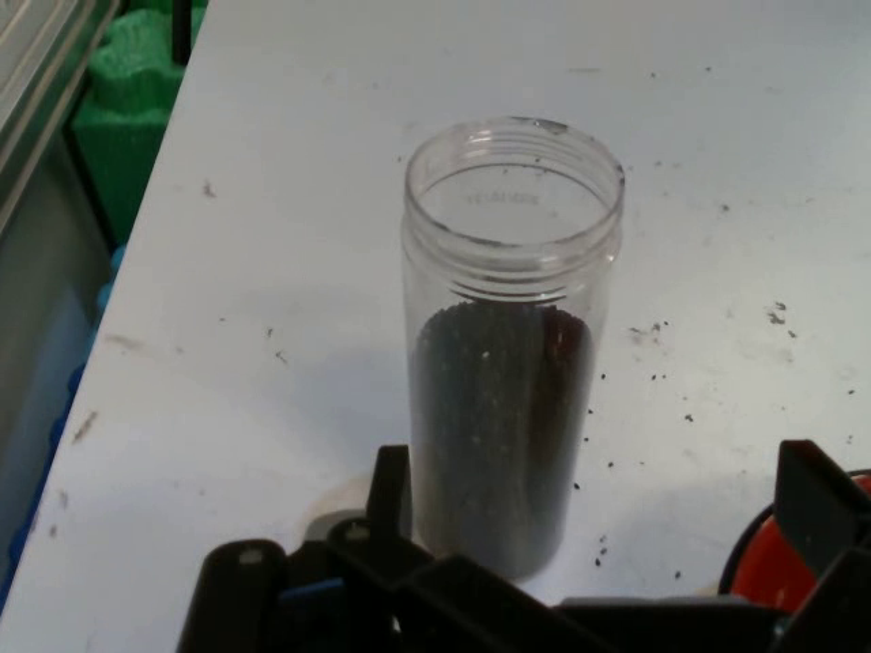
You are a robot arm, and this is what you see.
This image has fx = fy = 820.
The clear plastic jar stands 18.0 centimeters high.
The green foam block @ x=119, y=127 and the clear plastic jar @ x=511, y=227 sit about 60.0 centimeters from each other.
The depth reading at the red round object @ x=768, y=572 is 29.1 centimeters.
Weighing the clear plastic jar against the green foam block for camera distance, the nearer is the clear plastic jar.
